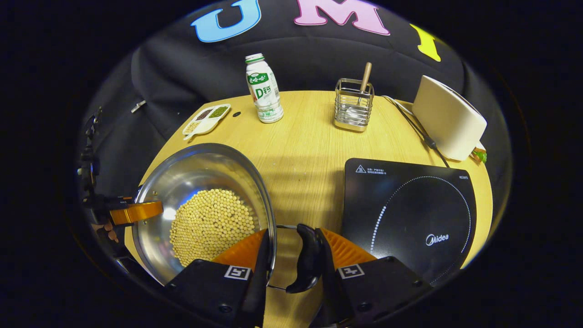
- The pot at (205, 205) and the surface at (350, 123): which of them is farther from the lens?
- the surface at (350, 123)
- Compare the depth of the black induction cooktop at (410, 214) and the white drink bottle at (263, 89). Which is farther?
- the white drink bottle
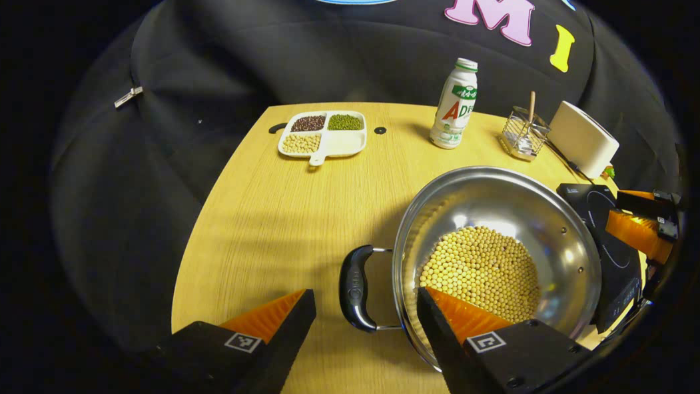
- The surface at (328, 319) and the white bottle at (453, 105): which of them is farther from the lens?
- the white bottle at (453, 105)
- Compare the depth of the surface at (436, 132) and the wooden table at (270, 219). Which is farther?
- the surface at (436, 132)
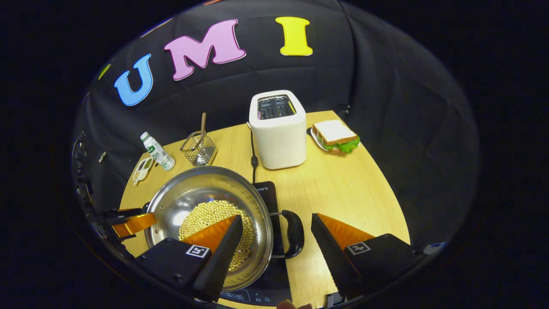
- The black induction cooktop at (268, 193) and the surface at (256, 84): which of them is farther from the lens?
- the surface at (256, 84)
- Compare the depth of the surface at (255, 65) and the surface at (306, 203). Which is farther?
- the surface at (255, 65)
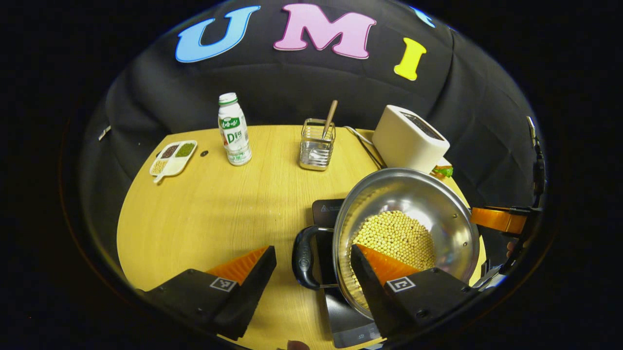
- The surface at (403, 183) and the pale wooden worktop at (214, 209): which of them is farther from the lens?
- the pale wooden worktop at (214, 209)
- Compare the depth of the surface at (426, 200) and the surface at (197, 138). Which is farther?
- the surface at (197, 138)
